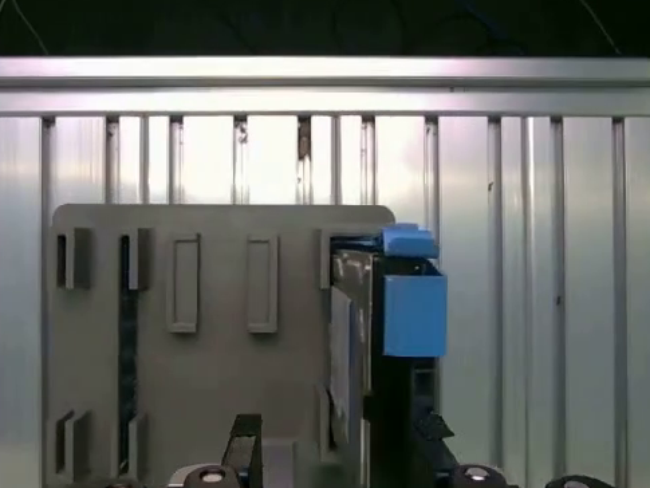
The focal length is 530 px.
How far into the scene is the surface at (377, 200), counting from the camera in cm? Round it.
33 cm.
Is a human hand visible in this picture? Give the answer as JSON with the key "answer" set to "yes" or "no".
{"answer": "no"}
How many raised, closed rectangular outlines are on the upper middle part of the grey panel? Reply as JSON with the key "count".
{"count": 2}
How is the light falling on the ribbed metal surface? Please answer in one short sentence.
The metal is brightly lit, with glare that is strongest near the upper middle.
Could you check which is nearer to the camera, the surface at (7, 262) or the disk at (410, 309)?
The disk at (410, 309).
